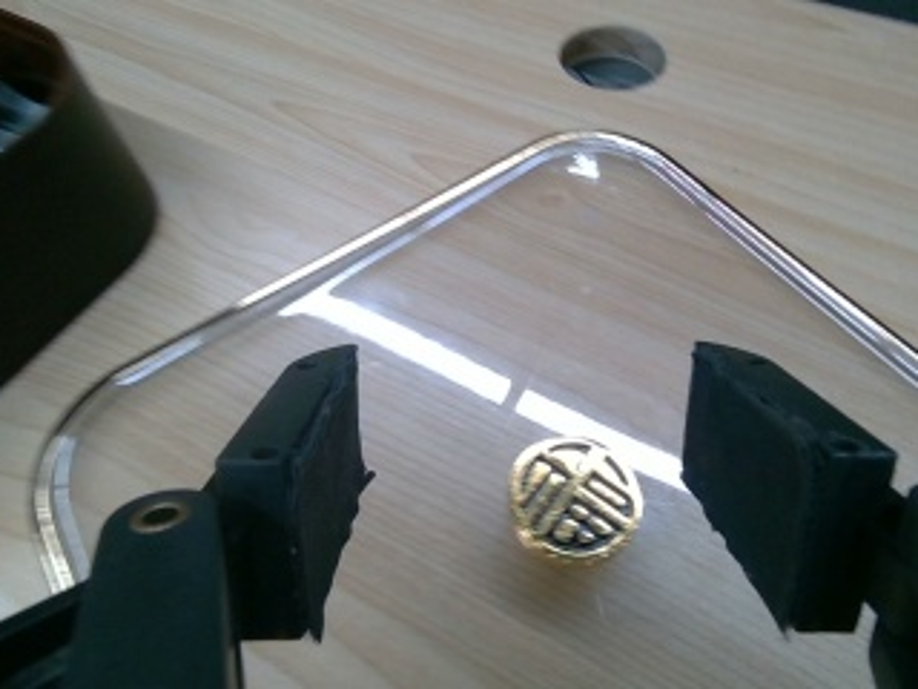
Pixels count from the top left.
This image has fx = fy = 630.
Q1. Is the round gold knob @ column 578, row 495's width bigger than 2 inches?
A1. no

